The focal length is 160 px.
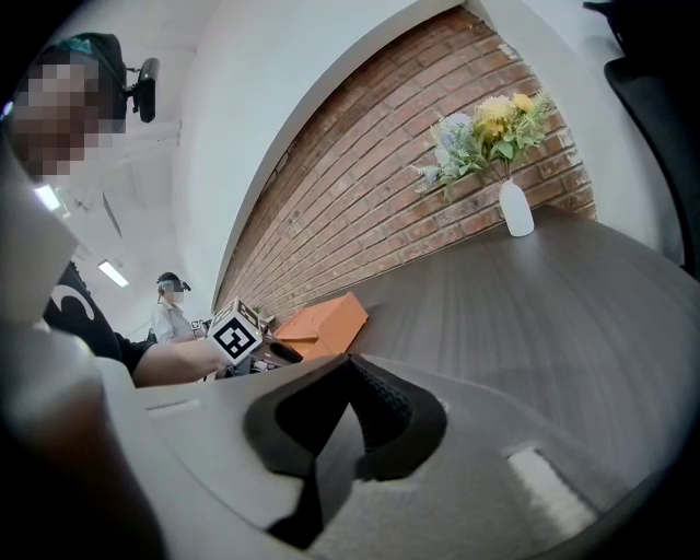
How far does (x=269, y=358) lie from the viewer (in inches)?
9.92

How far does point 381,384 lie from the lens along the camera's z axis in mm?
72

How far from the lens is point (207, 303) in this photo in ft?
9.304

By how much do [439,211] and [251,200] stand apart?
2.910 feet

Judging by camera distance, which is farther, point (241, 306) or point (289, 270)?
point (289, 270)

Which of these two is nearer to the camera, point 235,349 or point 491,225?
point 235,349

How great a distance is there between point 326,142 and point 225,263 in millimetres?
1418

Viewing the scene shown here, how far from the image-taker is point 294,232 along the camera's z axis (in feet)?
2.713

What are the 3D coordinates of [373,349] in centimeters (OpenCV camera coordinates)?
(4.0, 13.5, 28.5)

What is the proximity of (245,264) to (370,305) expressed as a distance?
4.220 ft

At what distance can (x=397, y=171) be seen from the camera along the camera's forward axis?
18.77 inches

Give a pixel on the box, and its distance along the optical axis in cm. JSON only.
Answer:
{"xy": [324, 319], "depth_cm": 31.9}

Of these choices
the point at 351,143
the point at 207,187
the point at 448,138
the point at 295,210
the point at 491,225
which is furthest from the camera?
the point at 207,187

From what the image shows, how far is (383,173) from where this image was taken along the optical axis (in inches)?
19.75

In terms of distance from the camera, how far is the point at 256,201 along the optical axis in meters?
0.810

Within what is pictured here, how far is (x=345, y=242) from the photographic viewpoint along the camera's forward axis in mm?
703

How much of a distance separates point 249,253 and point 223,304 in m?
2.189

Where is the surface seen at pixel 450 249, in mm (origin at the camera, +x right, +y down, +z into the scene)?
(303, -77, 465)
